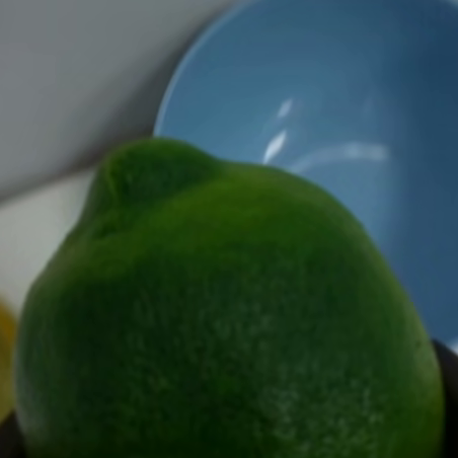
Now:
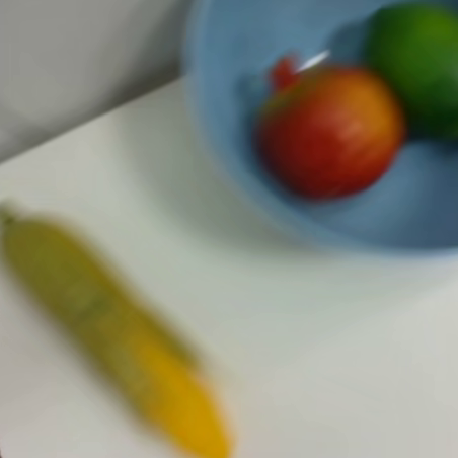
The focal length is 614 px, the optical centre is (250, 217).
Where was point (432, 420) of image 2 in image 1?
out of view
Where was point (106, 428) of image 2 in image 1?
out of view
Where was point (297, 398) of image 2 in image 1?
out of view
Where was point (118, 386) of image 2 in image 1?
out of view
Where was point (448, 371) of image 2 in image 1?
out of view
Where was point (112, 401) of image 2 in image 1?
out of view
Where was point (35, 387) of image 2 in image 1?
out of view
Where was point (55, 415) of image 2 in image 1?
out of view
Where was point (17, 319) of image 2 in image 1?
out of view
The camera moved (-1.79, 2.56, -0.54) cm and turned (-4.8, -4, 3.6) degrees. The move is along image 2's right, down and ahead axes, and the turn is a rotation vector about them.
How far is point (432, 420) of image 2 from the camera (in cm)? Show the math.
In image 1: out of view, so can't triangulate
Depth by eye: about 35.5 cm
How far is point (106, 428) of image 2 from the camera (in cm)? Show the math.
In image 1: out of view, so can't triangulate
Depth by eye: about 37.9 cm
